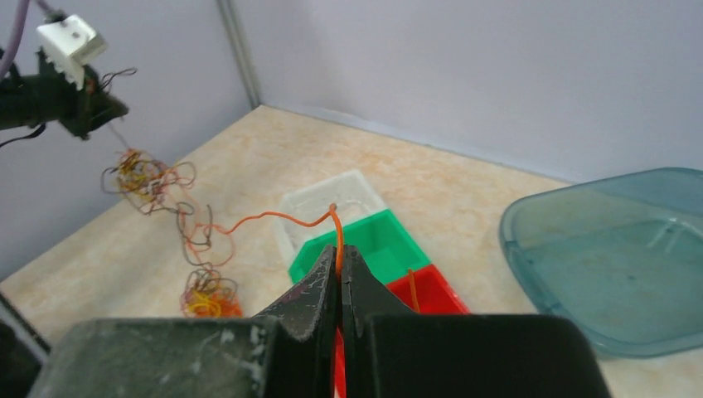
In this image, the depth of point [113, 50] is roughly 72.8 cm.
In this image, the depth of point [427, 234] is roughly 62.0 cm.
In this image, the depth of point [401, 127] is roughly 85.4 cm.
